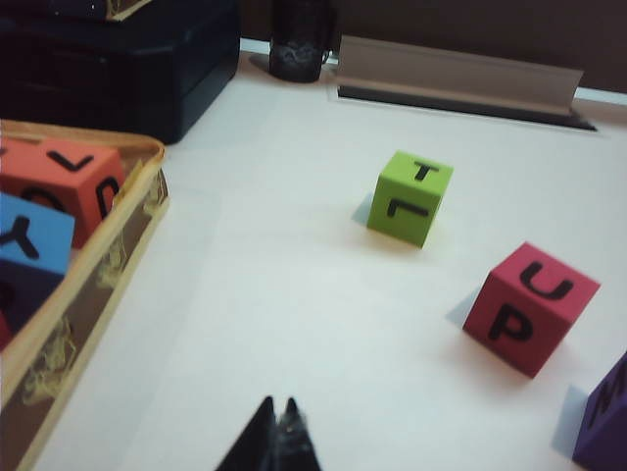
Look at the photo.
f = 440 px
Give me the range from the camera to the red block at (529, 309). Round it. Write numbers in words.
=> twenty-six centimetres
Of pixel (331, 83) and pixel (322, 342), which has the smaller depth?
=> pixel (322, 342)
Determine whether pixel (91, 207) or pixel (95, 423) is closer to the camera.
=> pixel (95, 423)
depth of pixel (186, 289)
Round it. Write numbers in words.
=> twenty-nine centimetres
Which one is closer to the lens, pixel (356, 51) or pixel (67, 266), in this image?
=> pixel (67, 266)
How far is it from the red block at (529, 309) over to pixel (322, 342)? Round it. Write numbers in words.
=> twelve centimetres
